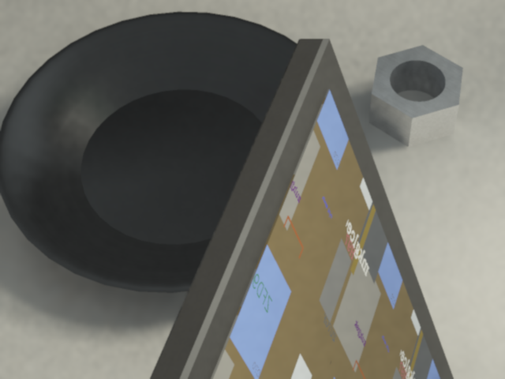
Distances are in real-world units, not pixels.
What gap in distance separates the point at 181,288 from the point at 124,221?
2.16 inches

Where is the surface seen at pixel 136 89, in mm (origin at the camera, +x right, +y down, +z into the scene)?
(-54, -46, 518)

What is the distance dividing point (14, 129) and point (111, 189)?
50 mm

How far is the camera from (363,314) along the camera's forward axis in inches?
11.54

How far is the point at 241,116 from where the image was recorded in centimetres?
50.9

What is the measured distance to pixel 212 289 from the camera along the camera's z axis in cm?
22.4

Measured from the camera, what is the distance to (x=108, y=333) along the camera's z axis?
1.472ft

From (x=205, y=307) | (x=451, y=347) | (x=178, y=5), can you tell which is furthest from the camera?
(x=178, y=5)

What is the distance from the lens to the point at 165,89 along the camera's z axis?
0.52 m

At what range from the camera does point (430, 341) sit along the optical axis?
348 millimetres

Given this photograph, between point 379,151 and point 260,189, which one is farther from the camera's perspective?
point 379,151

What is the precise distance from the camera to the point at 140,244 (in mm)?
467

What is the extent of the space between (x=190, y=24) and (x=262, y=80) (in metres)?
0.04

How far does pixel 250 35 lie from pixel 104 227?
11.6 centimetres

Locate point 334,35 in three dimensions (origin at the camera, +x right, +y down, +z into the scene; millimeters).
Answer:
(40, -75, 543)

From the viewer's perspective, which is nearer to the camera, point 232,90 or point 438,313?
point 438,313

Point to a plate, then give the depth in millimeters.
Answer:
[138, 144], 501 millimeters

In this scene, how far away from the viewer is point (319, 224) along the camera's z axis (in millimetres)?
264
